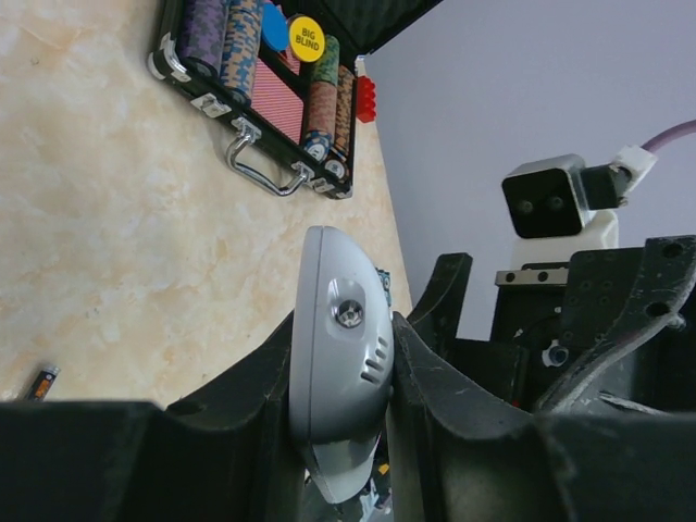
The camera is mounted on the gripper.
Where along the depth axis is the surface at (397, 189), counting from the camera (centimetres)? -> 85.2
Please compute the straight-line distance between the surface at (397, 189) and the surface at (277, 131). Use centimetres. -> 40.9
Tell me the distance between the surface at (509, 364) and the surface at (684, 349). Use centimetres. -> 7.7
